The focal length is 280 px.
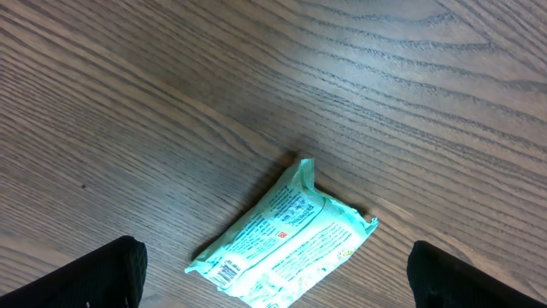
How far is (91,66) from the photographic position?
0.570ft

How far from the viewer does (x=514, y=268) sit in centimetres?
22.3

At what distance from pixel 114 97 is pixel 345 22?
0.506 ft

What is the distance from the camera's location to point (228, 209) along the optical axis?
20.5cm

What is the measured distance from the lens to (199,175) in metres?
0.20

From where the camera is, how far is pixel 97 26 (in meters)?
0.17

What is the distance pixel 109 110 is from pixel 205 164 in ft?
0.23

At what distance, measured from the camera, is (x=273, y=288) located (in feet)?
0.66

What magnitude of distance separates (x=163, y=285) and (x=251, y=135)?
0.15 meters

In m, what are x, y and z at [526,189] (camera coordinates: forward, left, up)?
(0.202, -0.185, -0.026)

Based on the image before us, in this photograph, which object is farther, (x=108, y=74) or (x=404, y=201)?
(x=404, y=201)

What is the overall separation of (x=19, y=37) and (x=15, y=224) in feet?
0.45

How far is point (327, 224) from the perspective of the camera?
17.5 centimetres

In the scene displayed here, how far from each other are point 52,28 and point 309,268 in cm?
22.4

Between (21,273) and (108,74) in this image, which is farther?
(21,273)

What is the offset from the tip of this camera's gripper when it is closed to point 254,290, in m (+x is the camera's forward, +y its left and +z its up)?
(0.108, 0.014, -0.066)

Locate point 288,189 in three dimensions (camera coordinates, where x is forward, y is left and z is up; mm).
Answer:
(171, -9, -21)

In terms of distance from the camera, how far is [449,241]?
0.21 meters

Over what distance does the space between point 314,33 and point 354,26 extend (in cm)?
2.4

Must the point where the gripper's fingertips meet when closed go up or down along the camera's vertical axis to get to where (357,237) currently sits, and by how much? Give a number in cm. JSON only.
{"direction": "down", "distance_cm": 2.0}

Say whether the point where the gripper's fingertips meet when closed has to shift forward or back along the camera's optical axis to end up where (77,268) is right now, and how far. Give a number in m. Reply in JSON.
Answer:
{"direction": "back", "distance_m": 0.026}

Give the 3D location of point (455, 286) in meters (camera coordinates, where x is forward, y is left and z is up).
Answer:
(0.072, -0.047, -0.034)

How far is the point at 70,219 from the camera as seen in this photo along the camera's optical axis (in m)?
0.21

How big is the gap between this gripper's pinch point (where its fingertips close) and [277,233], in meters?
0.09

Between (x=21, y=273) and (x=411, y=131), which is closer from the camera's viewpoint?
(x=411, y=131)
